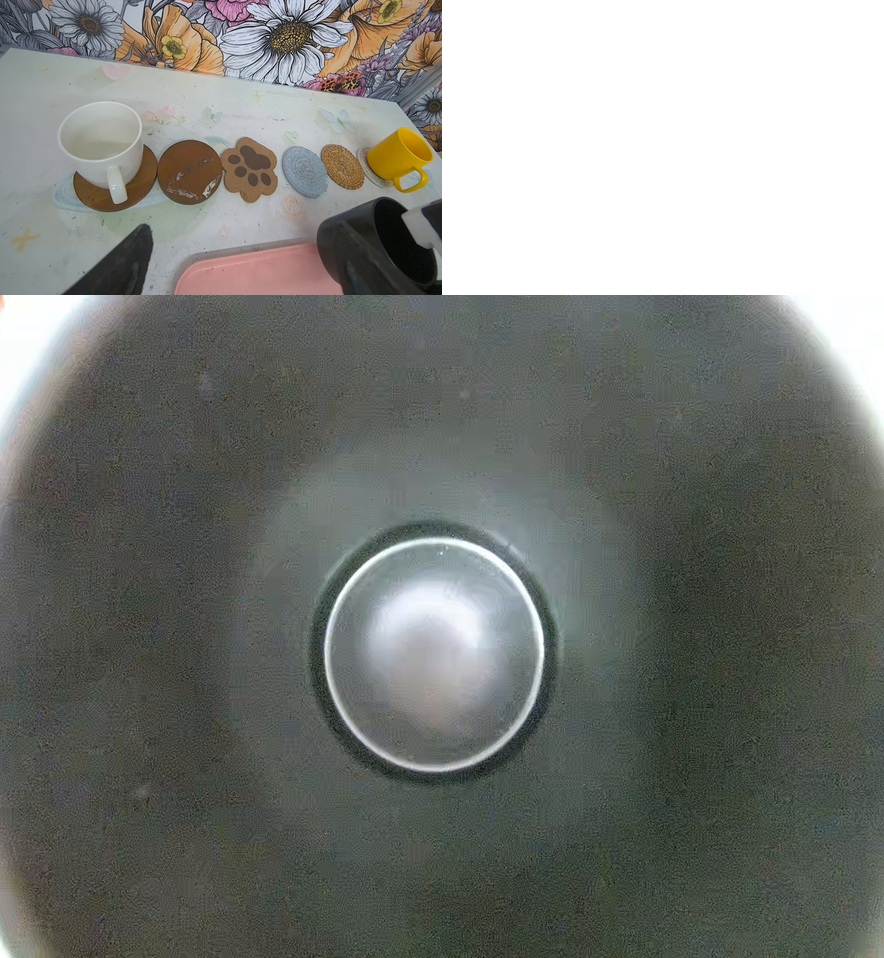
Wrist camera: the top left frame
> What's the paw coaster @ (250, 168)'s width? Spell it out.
twelve centimetres
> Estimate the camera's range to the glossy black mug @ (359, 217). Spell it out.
twenty-three centimetres
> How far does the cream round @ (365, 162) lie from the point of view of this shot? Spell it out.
forty-nine centimetres
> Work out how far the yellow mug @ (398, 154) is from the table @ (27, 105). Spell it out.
seventy centimetres
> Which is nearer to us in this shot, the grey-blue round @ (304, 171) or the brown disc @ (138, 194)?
the brown disc
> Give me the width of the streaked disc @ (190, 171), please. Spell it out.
eleven centimetres
